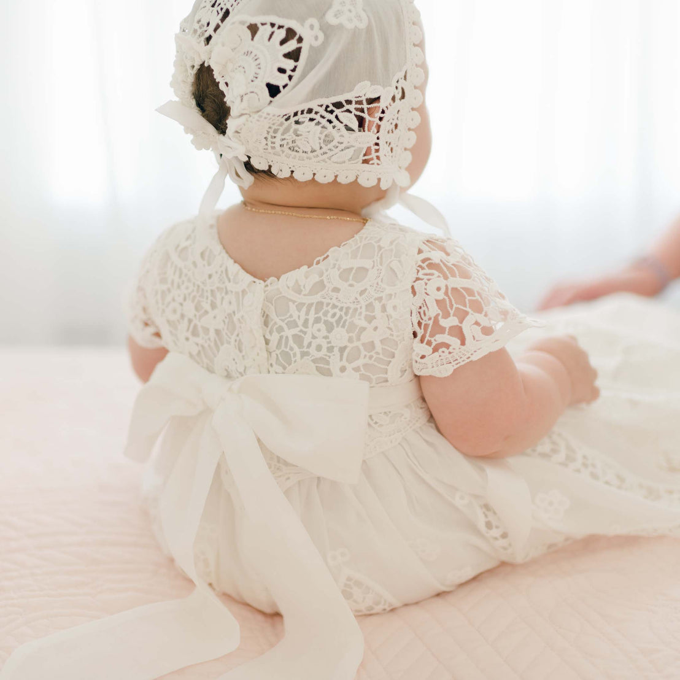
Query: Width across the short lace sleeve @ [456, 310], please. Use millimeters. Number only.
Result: 75
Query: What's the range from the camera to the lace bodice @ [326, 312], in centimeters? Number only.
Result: 67.1
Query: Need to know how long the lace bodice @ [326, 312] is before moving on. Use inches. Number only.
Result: 9.6
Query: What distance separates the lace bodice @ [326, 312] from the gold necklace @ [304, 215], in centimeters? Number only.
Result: 6.5
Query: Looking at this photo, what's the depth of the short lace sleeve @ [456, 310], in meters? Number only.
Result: 0.659
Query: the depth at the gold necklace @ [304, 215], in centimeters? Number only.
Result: 68.9
